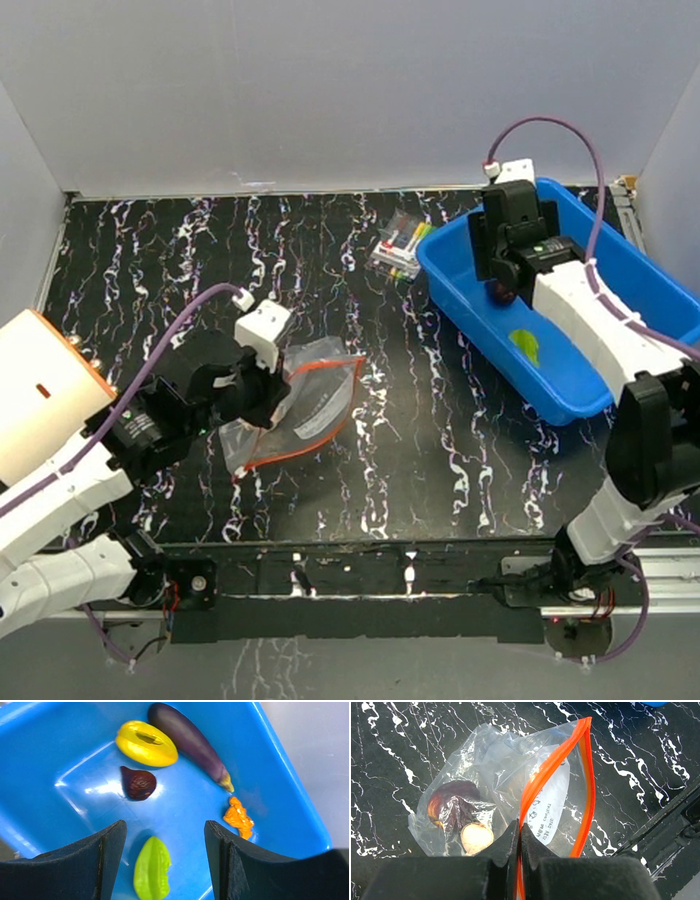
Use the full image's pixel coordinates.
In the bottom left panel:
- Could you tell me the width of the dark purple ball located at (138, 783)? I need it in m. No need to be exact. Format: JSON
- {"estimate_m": 0.05}
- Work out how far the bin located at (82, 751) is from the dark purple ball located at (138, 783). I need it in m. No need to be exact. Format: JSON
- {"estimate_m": 0.10}
